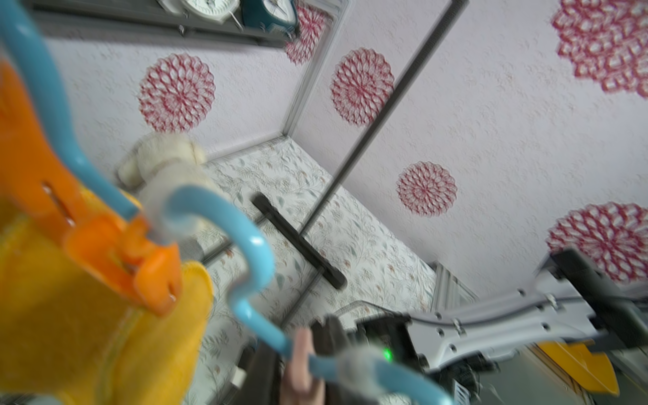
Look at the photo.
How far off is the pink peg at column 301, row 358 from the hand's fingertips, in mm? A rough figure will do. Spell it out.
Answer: Twenty-five millimetres
